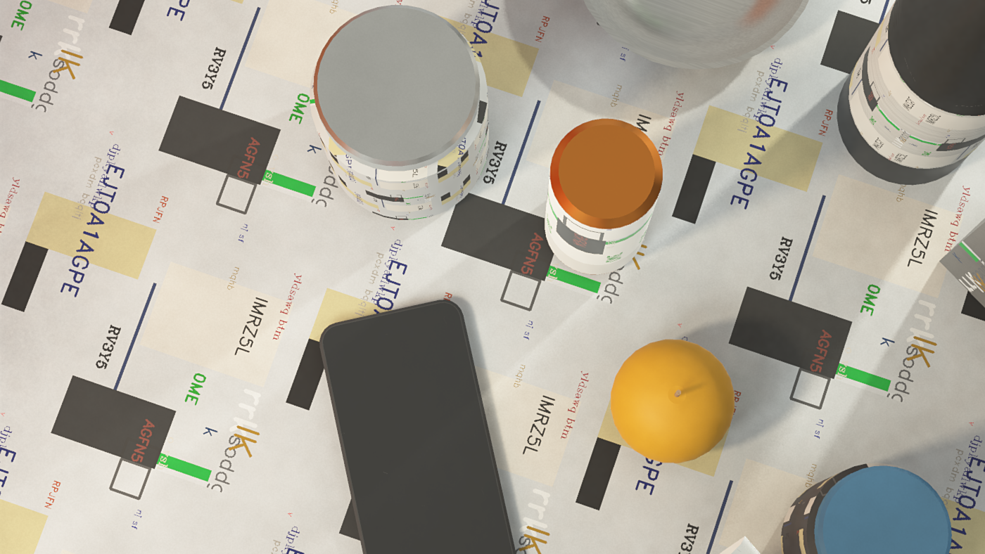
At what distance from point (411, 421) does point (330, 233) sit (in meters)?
0.111

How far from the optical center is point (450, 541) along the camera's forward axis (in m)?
1.063

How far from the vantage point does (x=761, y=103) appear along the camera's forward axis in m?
1.109

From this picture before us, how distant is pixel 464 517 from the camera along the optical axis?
41.92 inches

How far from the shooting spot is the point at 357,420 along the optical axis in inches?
42.26

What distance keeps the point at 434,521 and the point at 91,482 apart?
180 mm

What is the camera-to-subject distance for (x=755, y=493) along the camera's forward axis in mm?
1074

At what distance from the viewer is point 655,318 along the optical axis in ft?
3.576

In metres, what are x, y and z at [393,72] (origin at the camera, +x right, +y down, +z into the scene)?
(-0.047, -0.098, 0.988)

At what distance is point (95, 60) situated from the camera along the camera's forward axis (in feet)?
3.660

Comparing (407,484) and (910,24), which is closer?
(910,24)

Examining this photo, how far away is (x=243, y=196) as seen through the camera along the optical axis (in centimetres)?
110.2

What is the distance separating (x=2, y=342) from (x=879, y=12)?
50.0cm

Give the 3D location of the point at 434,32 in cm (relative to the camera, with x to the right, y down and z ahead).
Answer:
(-2.8, -11.7, 99.1)

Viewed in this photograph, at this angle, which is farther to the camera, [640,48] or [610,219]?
[640,48]

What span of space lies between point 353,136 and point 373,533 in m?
0.215
